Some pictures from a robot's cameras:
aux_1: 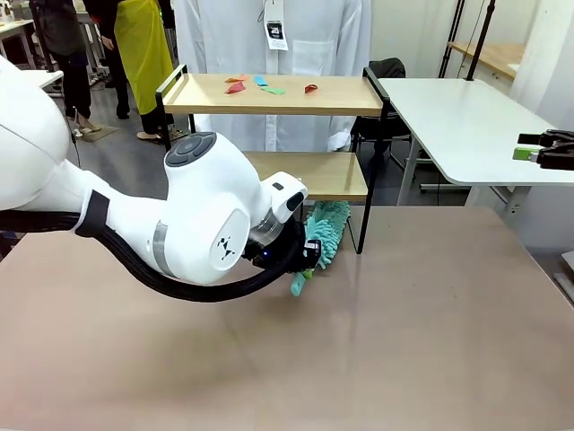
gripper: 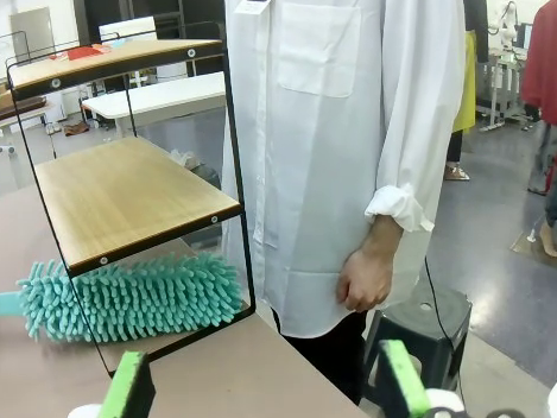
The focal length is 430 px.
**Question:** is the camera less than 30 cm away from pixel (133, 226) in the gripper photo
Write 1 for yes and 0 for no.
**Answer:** 0

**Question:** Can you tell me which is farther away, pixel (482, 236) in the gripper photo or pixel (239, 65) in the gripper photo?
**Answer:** Pixel (482, 236) in the gripper photo.

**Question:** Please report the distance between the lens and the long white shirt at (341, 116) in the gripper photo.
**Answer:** 59.1 cm.

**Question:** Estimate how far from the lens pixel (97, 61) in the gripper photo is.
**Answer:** 34.1 cm.

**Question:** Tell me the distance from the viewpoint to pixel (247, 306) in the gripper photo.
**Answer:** 56.4 cm.

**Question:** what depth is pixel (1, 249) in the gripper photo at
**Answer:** 73.5 cm.

